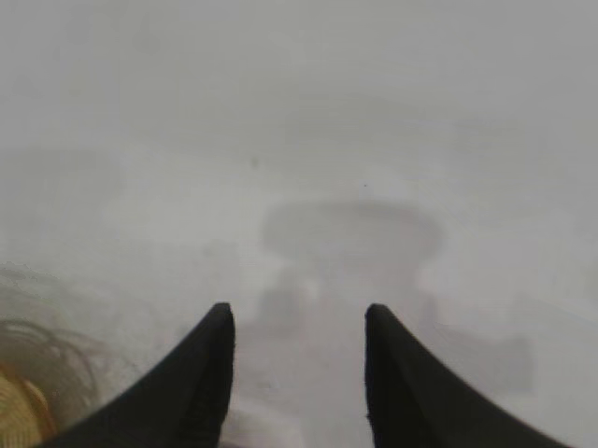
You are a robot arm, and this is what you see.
<question>So how far away from us is the surface at <232, 293> in this picture?</question>
<answer>Roughly 23.8 centimeters.</answer>
<question>How far back from the lens is the surface at <96, 249>?</question>
<answer>Roughly 25.1 centimeters.</answer>
<question>please estimate depth for the surface at <543, 203></question>
<answer>Roughly 22.9 centimeters.</answer>
<question>Let me know the depth of the surface at <489, 211>.</question>
<answer>Roughly 23.1 centimeters.</answer>
<question>camera to the surface at <95, 303> distance pls</question>
<answer>Roughly 24.7 centimeters.</answer>
